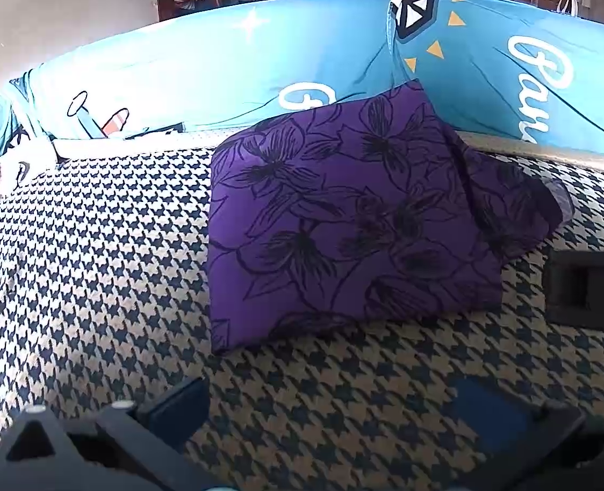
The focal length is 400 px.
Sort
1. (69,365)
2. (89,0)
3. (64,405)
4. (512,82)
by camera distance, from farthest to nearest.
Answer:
(89,0) > (512,82) > (69,365) > (64,405)

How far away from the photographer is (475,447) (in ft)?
0.674

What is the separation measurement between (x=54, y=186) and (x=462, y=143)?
1.870 ft

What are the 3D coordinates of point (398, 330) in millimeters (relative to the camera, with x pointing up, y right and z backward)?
(-61, 70, -280)

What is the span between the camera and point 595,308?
74 millimetres

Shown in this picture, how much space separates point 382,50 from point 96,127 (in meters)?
0.485

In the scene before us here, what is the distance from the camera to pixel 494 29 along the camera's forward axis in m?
0.381

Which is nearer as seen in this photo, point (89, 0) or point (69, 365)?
point (69, 365)

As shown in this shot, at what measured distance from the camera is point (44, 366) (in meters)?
0.301

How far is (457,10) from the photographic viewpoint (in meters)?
0.391

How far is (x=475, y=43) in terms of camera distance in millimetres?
396

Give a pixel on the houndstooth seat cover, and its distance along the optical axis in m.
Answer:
(62, 293), 0.371 m

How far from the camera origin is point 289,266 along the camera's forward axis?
291 mm

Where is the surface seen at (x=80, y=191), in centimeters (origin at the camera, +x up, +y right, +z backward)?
(8.4, -31.8, -51.0)

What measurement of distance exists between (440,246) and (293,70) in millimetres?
322

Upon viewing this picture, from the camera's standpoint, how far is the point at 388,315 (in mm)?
266

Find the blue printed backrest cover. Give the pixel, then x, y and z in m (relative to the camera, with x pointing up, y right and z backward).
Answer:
(223,62), at (0.252, -0.111, -0.504)

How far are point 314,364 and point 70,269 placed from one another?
12.09 inches

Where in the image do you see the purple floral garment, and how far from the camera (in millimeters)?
[346, 229], 306 millimeters

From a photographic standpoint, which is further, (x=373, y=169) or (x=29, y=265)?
(x=29, y=265)
